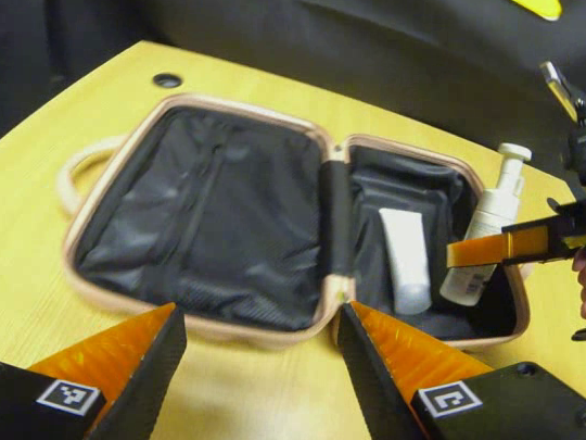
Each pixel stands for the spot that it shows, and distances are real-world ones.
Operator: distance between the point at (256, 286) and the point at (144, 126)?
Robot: 219 mm
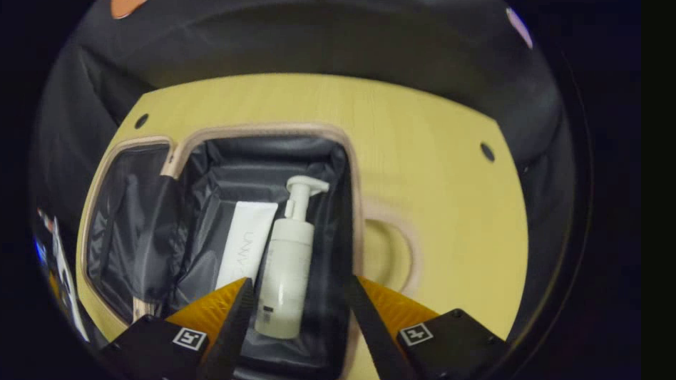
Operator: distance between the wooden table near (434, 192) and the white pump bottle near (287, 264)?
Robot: 258 mm
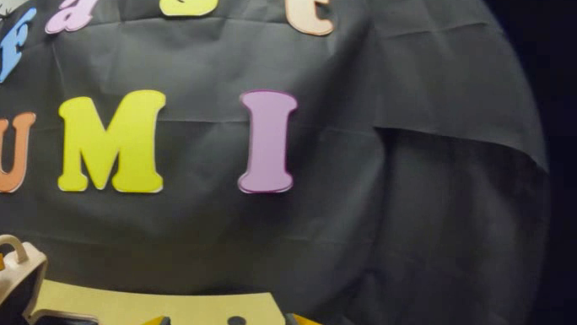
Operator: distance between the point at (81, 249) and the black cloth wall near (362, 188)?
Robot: 1042 mm
